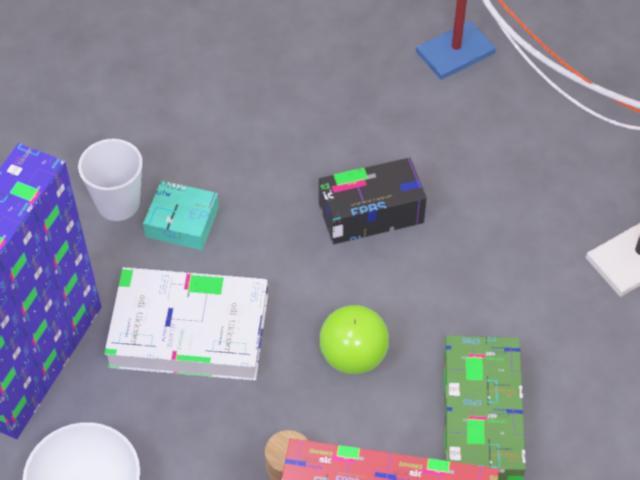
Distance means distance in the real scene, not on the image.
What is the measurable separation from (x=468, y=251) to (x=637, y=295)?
216 millimetres

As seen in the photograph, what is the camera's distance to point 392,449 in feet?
5.309

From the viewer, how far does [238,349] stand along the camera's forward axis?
1.654 m

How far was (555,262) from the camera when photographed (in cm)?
176.2

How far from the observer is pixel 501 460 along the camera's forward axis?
1569mm

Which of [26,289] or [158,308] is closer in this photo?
[26,289]

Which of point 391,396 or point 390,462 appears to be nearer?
point 390,462

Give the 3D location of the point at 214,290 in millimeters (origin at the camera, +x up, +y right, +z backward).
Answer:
(-61, -128, -1700)

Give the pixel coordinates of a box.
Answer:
(371, 200)

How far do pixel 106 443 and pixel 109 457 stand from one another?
17 mm

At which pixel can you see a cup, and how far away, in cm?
(111,172), 180.4 cm

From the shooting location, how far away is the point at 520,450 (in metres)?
1.576

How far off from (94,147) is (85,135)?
0.396ft

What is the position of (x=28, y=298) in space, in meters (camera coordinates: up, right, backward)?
(-0.063, -0.315, -1.515)

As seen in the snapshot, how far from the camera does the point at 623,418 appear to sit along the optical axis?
164.0 cm

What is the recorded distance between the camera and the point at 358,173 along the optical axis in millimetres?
1770

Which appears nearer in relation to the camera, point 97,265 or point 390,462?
point 390,462

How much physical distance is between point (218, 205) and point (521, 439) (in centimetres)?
50.1

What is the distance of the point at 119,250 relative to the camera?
177.3 cm
